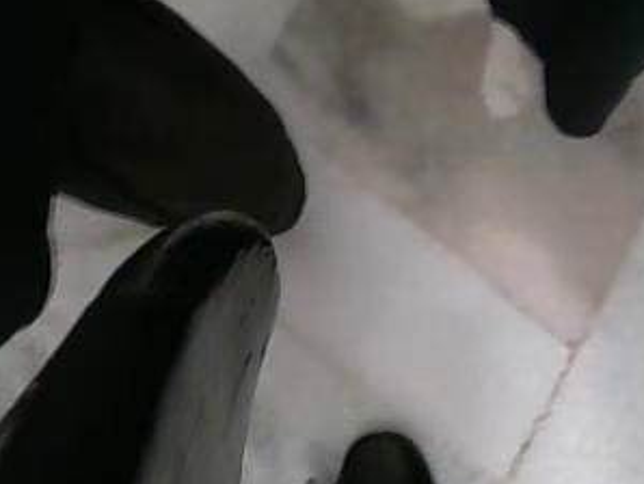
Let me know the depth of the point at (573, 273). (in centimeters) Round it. Approximately 59 centimeters.
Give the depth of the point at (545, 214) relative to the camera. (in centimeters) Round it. Approximately 60 centimeters.
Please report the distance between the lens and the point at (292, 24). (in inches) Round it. Approximately 25 inches.
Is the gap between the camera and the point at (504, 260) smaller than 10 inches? No.
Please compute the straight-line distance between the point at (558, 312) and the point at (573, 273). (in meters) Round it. Approximately 0.03 meters.
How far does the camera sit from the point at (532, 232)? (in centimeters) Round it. Approximately 60 centimeters.
